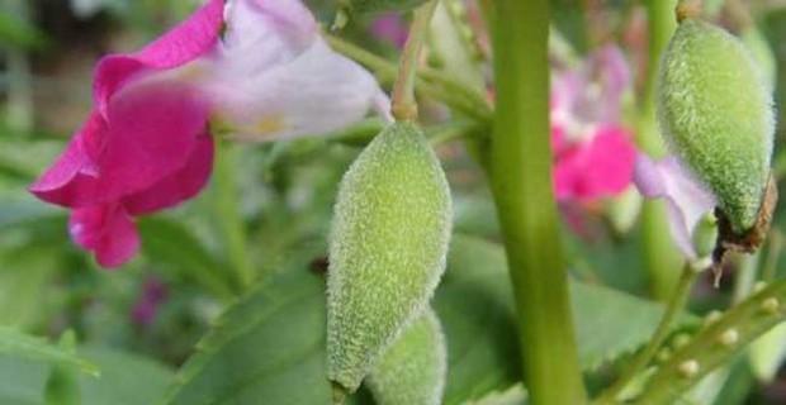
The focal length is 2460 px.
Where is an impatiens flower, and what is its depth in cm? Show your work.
Position in the image: (591, 129)
Edge pixels: (587, 200), (595, 52)
Size in the image = sqrt((595 - 587)^2 + (200 - 52)^2) = 148 px
Real size ≈ 2.1 cm
Distance = focal length * real size / size in the image = 2460 * 2.1 / 148 = 34.9 cm
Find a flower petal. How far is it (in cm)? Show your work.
Position in the image: (127, 147)
Edge pixels: (43, 199), (203, 100)
Size in the image = sqrt((203 - 43)^2 + (199 - 100)^2) = 188 px
Real size ≈ 1.5 cm
Distance = focal length * real size / size in the image = 2460 * 1.5 / 188 = 19.6 cm
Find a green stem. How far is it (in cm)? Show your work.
Position in the image: (421, 80)
Edge pixels: (325, 37), (491, 113)
Size in the image = sqrt((491 - 325)^2 + (113 - 37)^2) = 183 px
Real size ≈ 1.5 cm
Distance = focal length * real size / size in the image = 2460 * 1.5 / 183 = 20.2 cm
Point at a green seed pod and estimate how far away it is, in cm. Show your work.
Position in the image: (383, 249)
Edge pixels: (350, 391), (413, 125)
Size in the image = sqrt((413 - 350)^2 + (391 - 125)^2) = 273 px
Real size ≈ 2.0 cm
Distance = focal length * real size / size in the image = 2460 * 2.0 / 273 = 18.0 cm
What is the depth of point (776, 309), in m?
0.208
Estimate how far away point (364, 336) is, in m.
0.176
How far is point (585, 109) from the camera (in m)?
0.369
